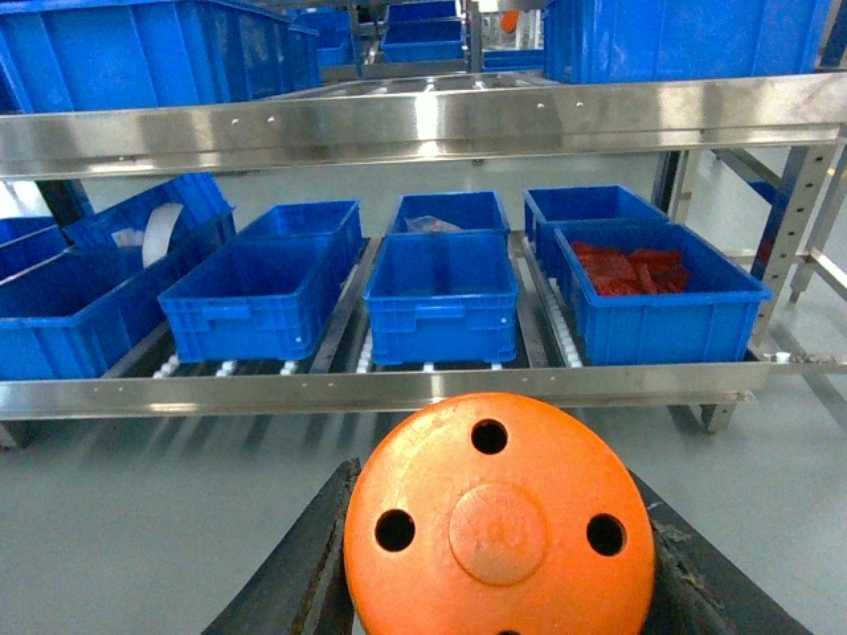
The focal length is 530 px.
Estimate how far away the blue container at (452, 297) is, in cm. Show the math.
Physical span ≈ 31.1 cm
Endpoints: (366, 300), (516, 296)
Span in the image = √((516 - 366)² + (300 - 296)²) = 150 px
Distance = focal length · physical span / span in the image = 530 · 31.1 / 150 = 109.9 cm
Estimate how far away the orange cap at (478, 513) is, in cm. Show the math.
Physical span ≈ 4.2 cm
Endpoints: (348, 513), (646, 513)
Span in the image = 646 - 348 = 298 px
Distance = focal length · physical span / span in the image = 530 · 4.2 / 298 = 7.5 cm
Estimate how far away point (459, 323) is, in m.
1.128
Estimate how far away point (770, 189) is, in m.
1.210
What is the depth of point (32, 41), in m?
0.792
